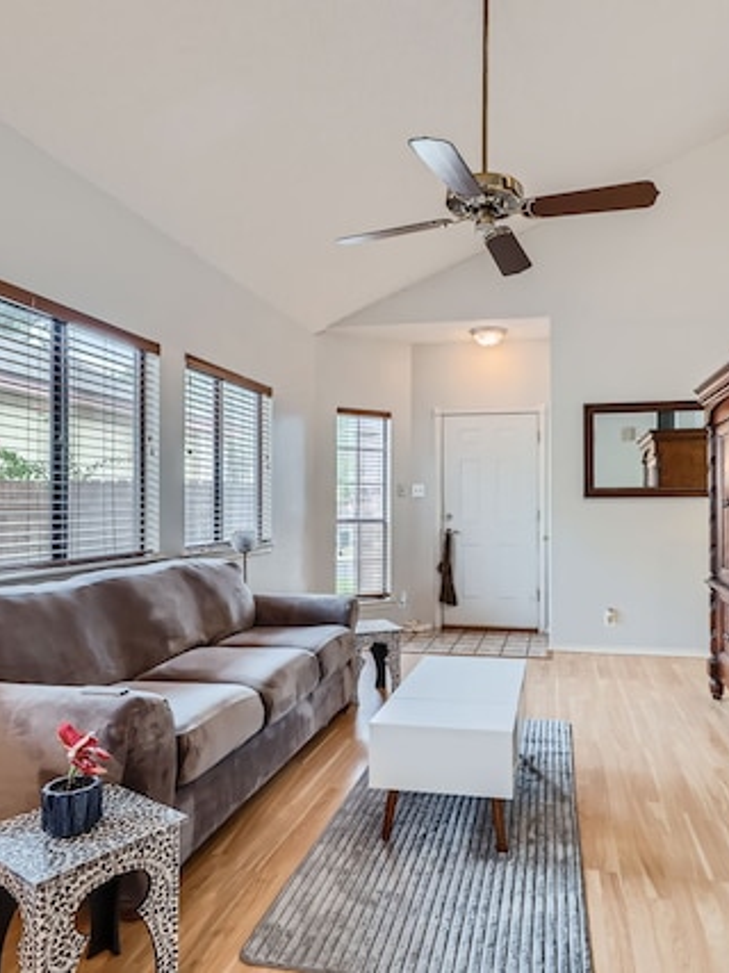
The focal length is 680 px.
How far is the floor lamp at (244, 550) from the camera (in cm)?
399.4
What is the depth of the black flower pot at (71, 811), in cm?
154.5
